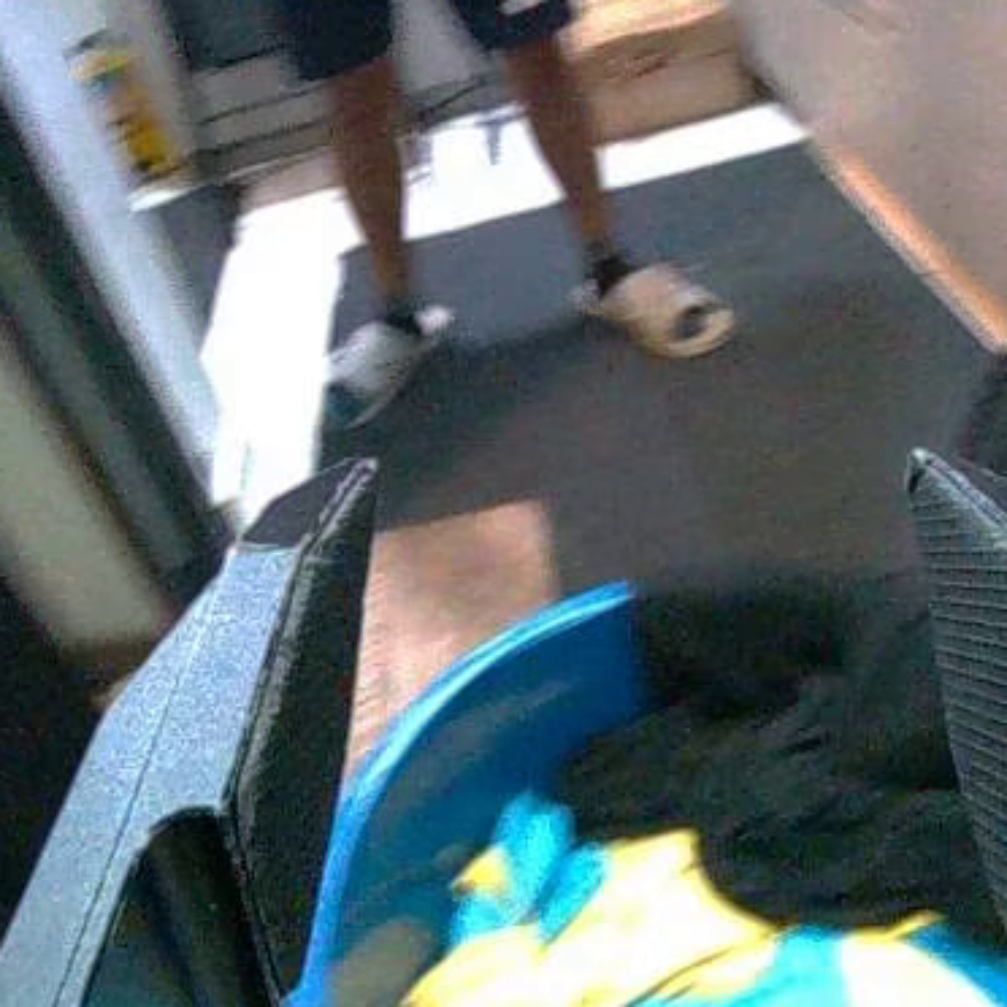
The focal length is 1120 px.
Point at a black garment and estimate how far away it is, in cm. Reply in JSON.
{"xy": [805, 759], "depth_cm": 46.4}
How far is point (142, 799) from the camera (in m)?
0.070
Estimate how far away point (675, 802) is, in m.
0.498
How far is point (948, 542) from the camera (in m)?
0.104
